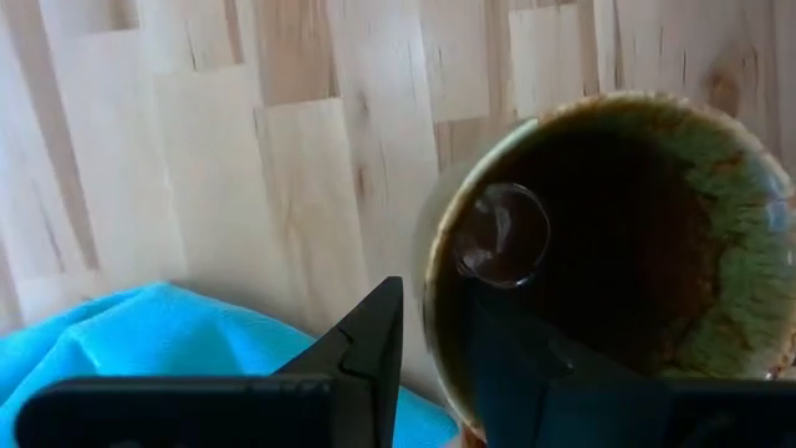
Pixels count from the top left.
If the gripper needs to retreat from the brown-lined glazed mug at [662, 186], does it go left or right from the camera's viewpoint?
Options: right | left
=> left
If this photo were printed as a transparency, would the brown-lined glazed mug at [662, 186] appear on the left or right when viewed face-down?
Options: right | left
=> left
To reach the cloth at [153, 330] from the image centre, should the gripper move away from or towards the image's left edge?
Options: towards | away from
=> towards
